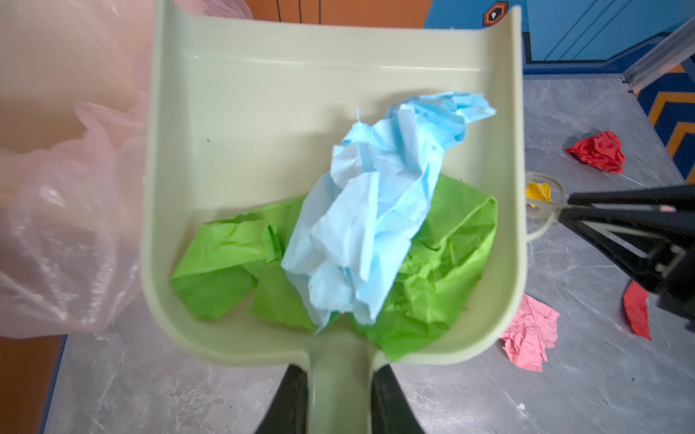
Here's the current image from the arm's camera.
When the pale green dustpan at (x=263, y=75) and the light blue scrap at (x=383, y=210) are compared by camera distance, the farther is the pale green dustpan.
The real-world distance between the light blue scrap at (x=383, y=210) and the pale green dustpan at (x=263, y=75) is approximately 8 centimetres.
The depth gap between the spot at pixel (x=555, y=365) and the farther spot at pixel (x=555, y=162) is 12 centimetres.
Checking the spot at pixel (x=131, y=386) against the spot at pixel (x=388, y=198), the farther from the camera turns out to be the spot at pixel (x=131, y=386).
The distance between the lens and the spot at pixel (x=532, y=398) is 36 centimetres.
The segment joining the spot at pixel (x=212, y=414) and the spot at pixel (x=557, y=358) has a length of 52 centimetres.
